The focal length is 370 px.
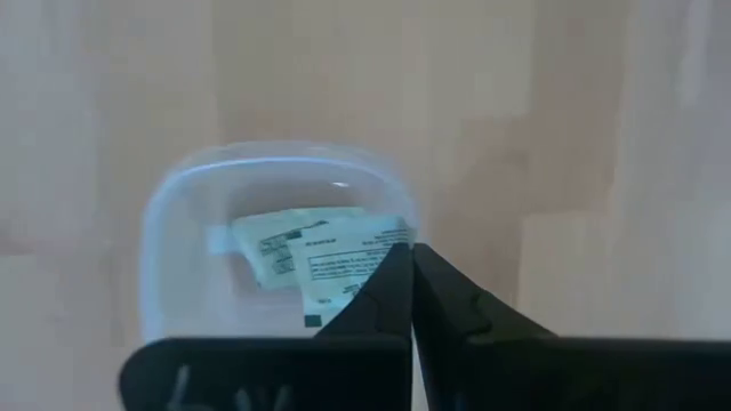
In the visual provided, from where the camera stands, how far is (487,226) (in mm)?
178

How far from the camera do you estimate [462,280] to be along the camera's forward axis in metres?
0.078

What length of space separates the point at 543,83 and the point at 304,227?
128 mm

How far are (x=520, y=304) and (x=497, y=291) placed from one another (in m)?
0.015

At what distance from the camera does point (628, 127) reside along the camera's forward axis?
0.181m

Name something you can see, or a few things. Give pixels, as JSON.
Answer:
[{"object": "packet", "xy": [342, 265]}]

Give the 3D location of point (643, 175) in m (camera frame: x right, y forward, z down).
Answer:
(0.142, 0.187, -0.016)

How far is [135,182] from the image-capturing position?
15.0 cm

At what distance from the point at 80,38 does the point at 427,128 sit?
141 mm

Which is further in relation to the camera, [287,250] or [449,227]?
[449,227]

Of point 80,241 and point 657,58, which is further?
point 657,58

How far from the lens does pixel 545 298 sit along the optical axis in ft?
0.622

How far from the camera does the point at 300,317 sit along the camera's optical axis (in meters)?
0.168

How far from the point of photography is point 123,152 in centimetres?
14.7

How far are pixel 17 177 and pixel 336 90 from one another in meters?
0.129

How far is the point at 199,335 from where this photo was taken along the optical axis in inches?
6.43

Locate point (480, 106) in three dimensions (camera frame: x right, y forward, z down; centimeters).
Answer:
(5.2, 16.7, -4.5)

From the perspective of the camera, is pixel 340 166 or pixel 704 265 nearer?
pixel 340 166
